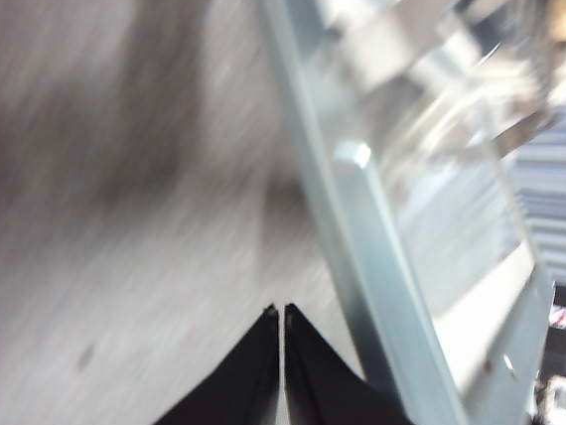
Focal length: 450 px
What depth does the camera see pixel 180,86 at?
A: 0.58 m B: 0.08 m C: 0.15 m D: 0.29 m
C
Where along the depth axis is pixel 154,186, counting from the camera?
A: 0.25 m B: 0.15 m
B
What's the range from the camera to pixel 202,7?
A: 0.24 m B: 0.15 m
B
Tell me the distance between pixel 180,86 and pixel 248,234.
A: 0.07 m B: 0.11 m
A
